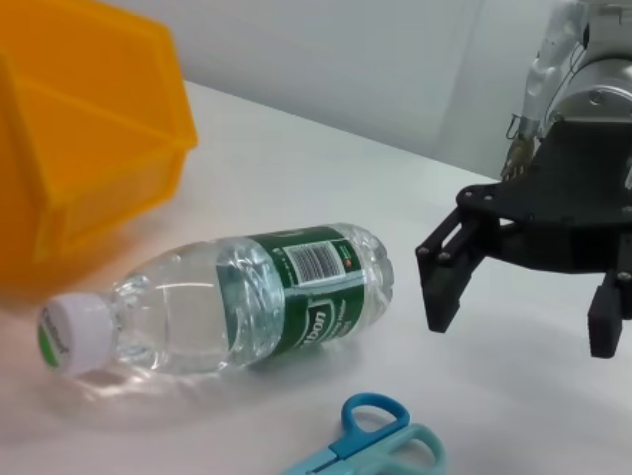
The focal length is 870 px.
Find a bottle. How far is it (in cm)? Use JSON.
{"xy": [227, 300], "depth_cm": 38.5}
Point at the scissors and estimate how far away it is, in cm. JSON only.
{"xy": [370, 439], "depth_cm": 38.1}
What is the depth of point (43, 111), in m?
0.52
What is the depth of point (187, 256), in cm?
39.3
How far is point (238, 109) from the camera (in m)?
0.80
